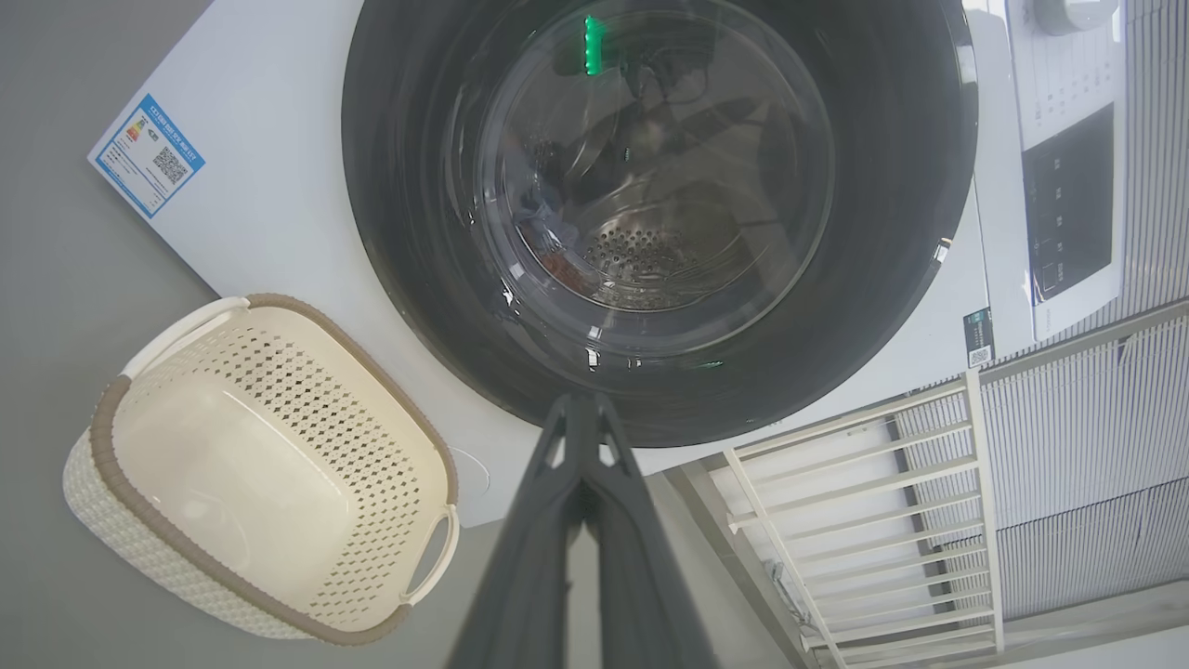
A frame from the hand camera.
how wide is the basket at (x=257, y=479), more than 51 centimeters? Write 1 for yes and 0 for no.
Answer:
0
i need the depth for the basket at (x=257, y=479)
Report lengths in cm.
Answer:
It's about 43.6 centimeters away.
